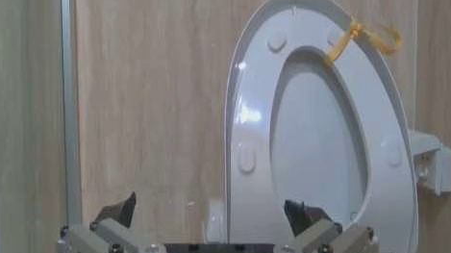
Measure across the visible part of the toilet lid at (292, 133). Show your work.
Actual size: about 36.9 cm
Endpoints: (225, 133), (406, 133)
Size in the image = 406 - 225 = 181 px
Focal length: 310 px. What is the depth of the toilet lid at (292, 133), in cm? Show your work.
Distance from the camera = focal length * actual size / size in the image = 310 * 36.9 / 181 = 63.2 cm
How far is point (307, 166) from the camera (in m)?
0.69
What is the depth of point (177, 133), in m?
0.96
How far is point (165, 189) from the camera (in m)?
0.96
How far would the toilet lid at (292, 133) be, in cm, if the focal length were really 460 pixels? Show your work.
Distance from the camera = focal length * actual size / size in the image = 460 * 36.9 / 181 = 93.8 cm
